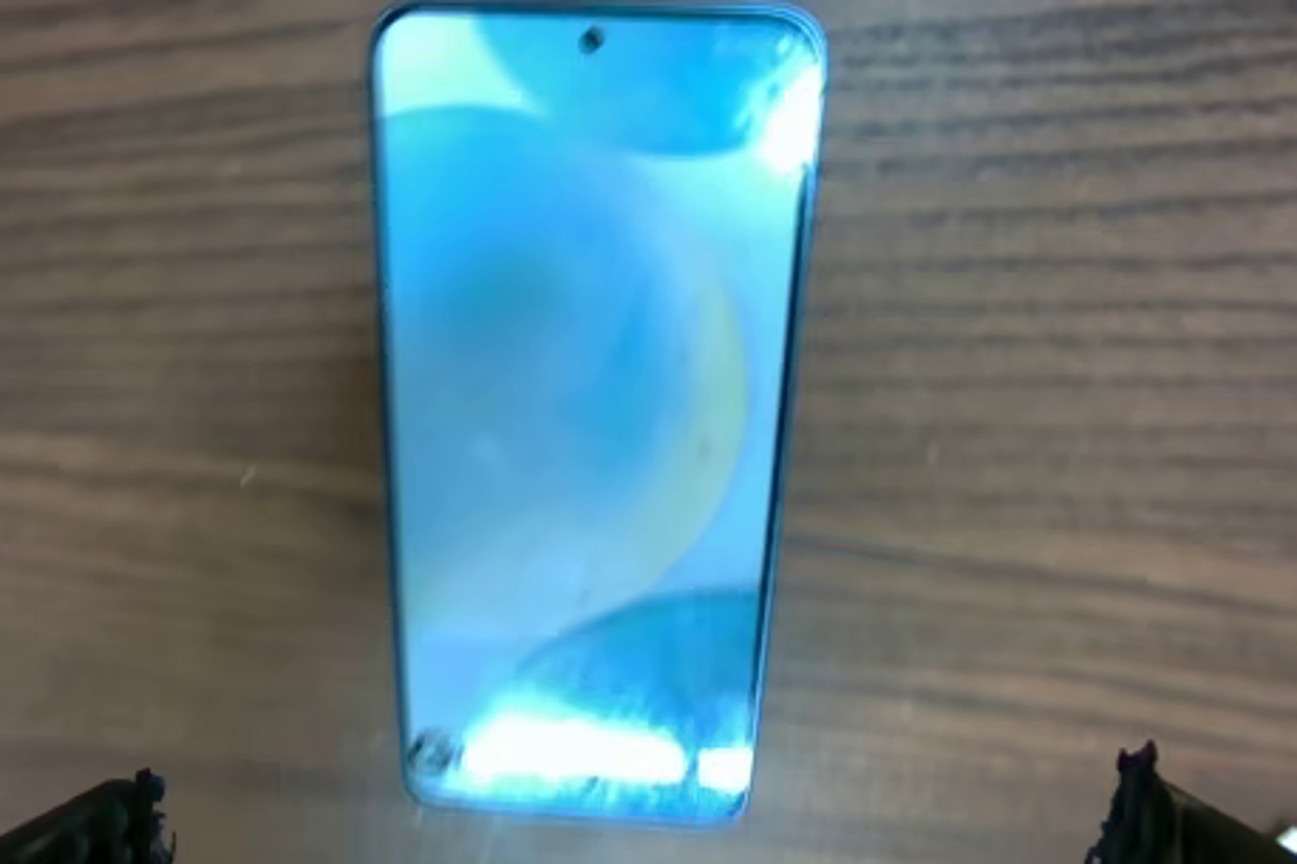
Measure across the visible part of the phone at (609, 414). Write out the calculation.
True span ≈ 7.4 cm
Endpoints: (385, 412), (784, 417)
Span in pixels = √((784 − 385)² + (417 − 412)²) = 399 px
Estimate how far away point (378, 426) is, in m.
0.18
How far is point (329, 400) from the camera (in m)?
0.18
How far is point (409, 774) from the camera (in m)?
0.20
